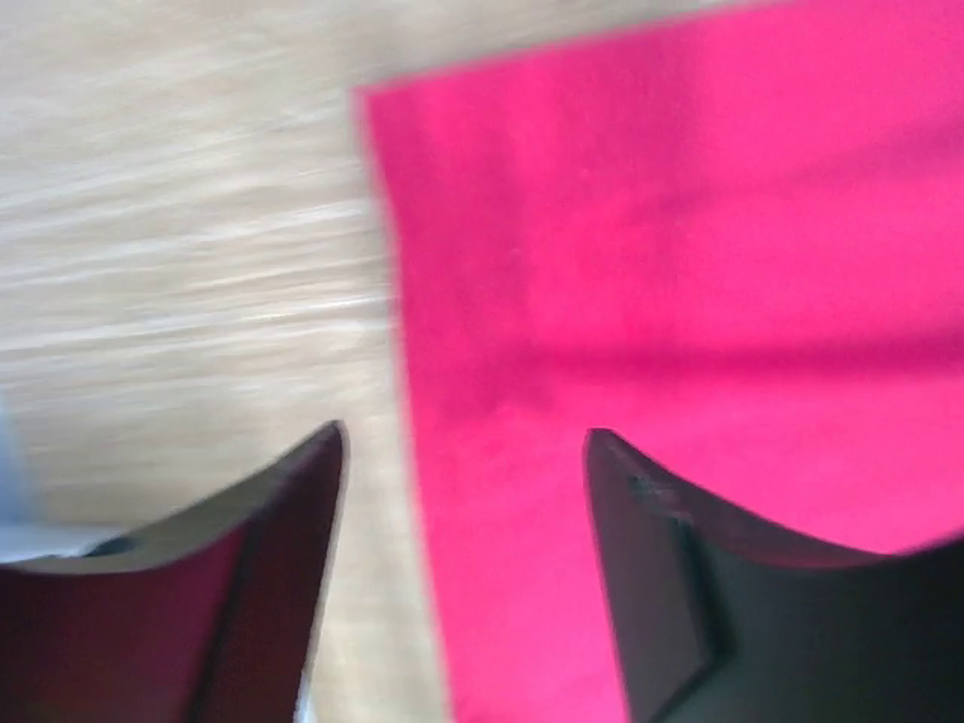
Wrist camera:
Q1. left/right distance from the fingertips to the red cloth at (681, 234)
Give it in centimeters.
A1. right by 7 centimetres

Q2. Advance the TCP 10 centimetres along its approach direction: would it remain short of the red cloth?
A2. no

